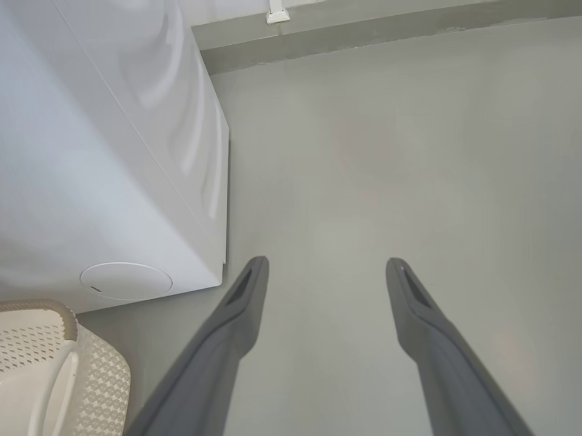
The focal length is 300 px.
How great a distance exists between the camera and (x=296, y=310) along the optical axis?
430mm

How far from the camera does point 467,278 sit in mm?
411

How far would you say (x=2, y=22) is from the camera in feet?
0.620

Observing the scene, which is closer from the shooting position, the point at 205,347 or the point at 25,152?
the point at 205,347

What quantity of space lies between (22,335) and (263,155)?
49.8 centimetres

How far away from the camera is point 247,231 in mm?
543

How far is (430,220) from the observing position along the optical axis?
48.8 centimetres

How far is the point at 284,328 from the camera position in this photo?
416 millimetres

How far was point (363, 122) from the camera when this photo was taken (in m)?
0.695

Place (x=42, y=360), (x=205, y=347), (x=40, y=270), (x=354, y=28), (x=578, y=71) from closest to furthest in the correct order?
1. (x=205, y=347)
2. (x=40, y=270)
3. (x=42, y=360)
4. (x=578, y=71)
5. (x=354, y=28)

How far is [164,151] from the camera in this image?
13.96 inches

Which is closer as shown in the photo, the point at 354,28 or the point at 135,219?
the point at 135,219

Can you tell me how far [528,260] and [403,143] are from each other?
330 millimetres

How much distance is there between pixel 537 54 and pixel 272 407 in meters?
1.053

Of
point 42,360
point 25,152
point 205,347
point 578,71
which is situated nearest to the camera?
point 205,347

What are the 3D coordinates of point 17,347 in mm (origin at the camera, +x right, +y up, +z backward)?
(-374, -178, -413)

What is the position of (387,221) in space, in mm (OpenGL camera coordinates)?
(164, -6, -503)

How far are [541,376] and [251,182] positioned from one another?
0.560 m

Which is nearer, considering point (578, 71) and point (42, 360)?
point (42, 360)

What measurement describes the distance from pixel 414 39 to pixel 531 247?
2.550 ft

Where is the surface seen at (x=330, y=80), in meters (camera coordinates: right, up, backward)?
(0.109, 0.376, -0.845)

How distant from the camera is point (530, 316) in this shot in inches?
14.19

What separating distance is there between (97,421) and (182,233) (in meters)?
0.221
